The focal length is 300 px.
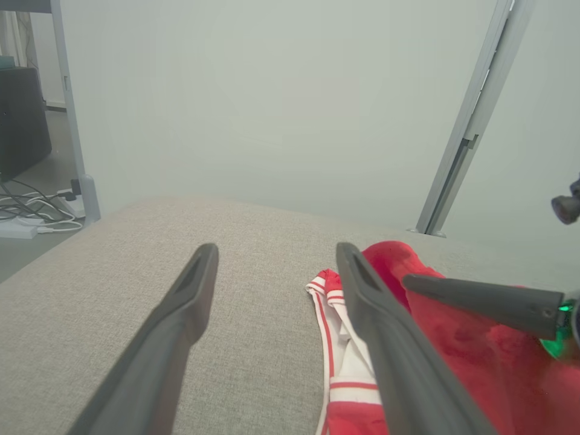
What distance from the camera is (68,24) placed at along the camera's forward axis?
0.624 metres

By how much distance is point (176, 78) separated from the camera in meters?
0.667

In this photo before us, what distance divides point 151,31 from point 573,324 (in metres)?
0.792

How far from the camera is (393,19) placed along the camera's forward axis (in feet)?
1.918

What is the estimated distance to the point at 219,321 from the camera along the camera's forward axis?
0.265 meters

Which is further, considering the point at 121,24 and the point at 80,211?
the point at 80,211

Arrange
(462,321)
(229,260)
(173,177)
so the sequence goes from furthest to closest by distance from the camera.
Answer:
1. (173,177)
2. (229,260)
3. (462,321)

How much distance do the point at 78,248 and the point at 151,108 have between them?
47.5 cm

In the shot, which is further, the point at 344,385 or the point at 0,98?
the point at 0,98

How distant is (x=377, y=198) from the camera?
2.527 ft

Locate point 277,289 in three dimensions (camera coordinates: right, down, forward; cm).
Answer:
(-1.4, 7.5, 31.3)

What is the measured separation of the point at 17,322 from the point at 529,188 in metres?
0.950

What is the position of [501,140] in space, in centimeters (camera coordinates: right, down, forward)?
(47.8, -17.4, 67.9)

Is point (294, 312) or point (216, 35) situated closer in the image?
point (294, 312)

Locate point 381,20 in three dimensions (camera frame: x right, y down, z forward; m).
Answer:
(0.182, -0.393, 0.588)

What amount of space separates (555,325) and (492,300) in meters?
0.029

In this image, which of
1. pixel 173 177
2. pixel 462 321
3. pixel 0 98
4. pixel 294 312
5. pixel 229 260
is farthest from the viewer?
pixel 0 98

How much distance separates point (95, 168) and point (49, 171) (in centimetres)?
108.0

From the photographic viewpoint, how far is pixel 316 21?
59.8 cm

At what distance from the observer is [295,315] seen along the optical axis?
28.2cm

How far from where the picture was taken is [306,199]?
79.0cm

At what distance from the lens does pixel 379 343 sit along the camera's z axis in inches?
2.81

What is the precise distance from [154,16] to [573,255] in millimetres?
1167
